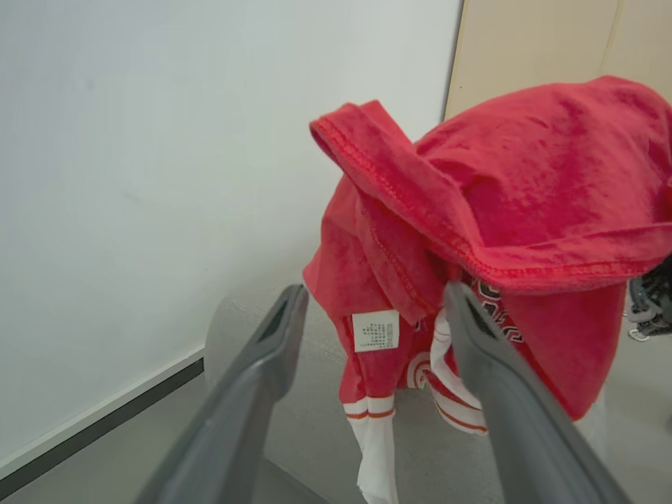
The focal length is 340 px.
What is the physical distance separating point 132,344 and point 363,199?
69.3 centimetres

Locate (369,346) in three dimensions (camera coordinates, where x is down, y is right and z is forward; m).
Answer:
(0.050, 0.018, 0.177)

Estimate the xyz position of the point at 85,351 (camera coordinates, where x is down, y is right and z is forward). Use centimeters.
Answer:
(17.0, -42.8, 60.1)

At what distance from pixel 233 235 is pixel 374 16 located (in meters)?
0.784

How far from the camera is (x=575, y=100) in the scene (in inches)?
5.55

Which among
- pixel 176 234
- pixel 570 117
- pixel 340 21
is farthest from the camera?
pixel 340 21

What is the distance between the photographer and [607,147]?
0.131 meters

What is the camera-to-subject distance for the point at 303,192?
38.25 inches

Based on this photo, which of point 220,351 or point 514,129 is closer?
point 514,129

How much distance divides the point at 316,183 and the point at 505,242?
90.7cm

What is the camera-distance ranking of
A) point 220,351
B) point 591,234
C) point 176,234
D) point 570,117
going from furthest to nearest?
point 176,234 → point 220,351 → point 570,117 → point 591,234

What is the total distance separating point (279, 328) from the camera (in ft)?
0.292

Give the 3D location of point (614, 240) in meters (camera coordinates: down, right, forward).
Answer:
(-0.004, 0.101, 0.113)

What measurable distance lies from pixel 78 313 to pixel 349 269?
59.9cm

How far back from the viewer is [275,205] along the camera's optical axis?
0.896 metres

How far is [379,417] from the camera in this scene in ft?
0.627

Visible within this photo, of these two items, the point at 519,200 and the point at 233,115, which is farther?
the point at 233,115

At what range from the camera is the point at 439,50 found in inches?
55.52

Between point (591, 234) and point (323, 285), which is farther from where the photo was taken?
point (323, 285)

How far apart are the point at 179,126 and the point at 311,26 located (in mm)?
434

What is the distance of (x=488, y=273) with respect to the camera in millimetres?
109

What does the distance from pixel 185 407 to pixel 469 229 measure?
82.2cm

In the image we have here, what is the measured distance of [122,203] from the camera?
23.63 inches
